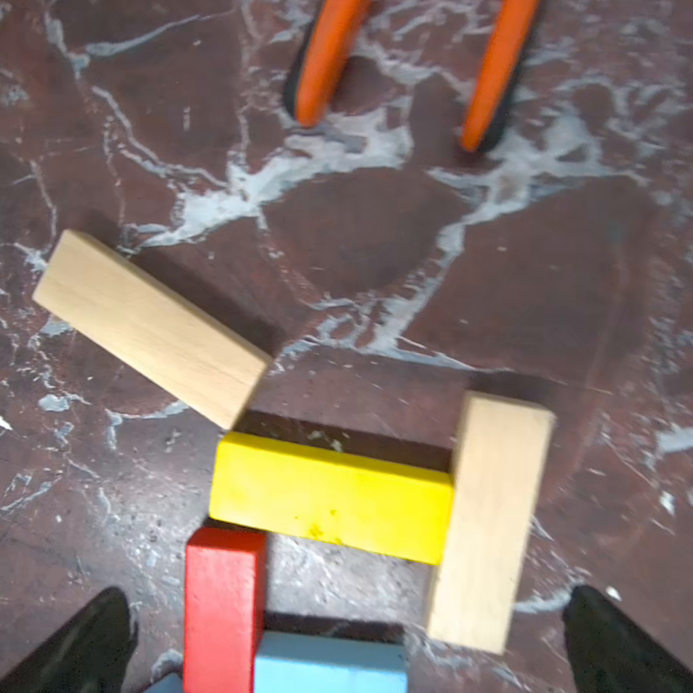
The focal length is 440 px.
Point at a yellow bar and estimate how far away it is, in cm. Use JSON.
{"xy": [283, 487], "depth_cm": 16.9}
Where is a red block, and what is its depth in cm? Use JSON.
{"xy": [226, 555], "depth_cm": 17.3}
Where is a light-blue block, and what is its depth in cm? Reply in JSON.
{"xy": [331, 686], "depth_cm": 17.5}
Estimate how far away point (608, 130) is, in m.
0.161
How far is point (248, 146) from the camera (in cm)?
17.2
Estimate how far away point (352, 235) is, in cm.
17.2
